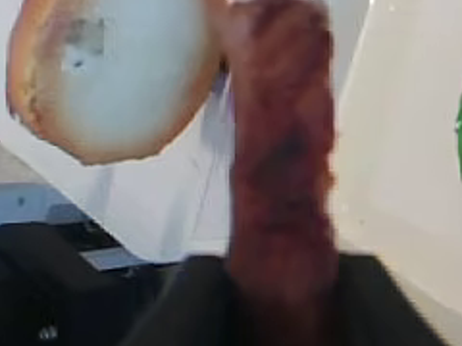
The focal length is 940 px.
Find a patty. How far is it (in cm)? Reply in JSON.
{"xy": [283, 270], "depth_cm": 10.4}
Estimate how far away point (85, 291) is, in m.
0.489
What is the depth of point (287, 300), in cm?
10.4
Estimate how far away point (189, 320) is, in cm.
9.8
